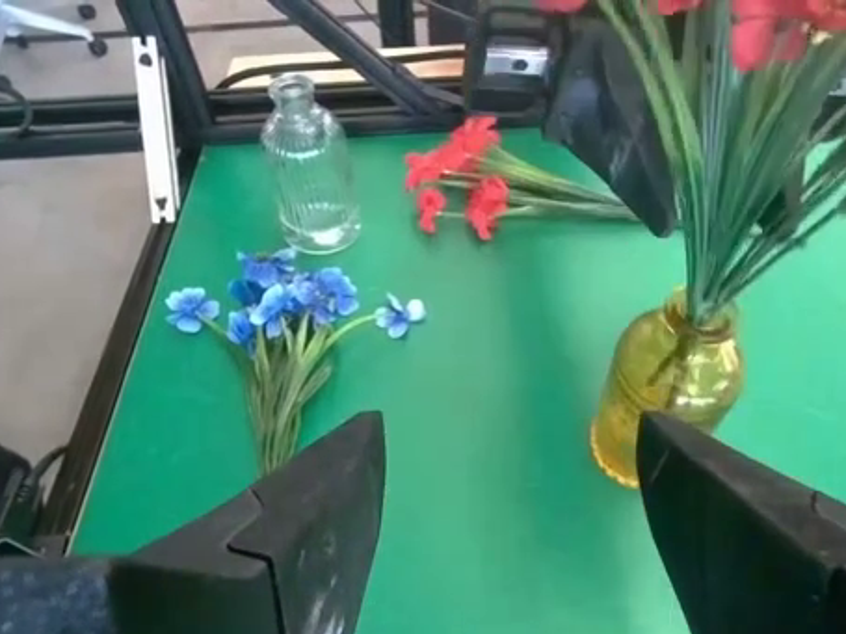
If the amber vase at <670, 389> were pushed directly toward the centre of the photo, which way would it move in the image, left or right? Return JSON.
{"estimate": "left"}
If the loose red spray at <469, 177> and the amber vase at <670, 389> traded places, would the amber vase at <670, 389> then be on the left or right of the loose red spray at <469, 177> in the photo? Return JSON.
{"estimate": "left"}
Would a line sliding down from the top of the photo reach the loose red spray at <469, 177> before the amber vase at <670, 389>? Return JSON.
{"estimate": "yes"}
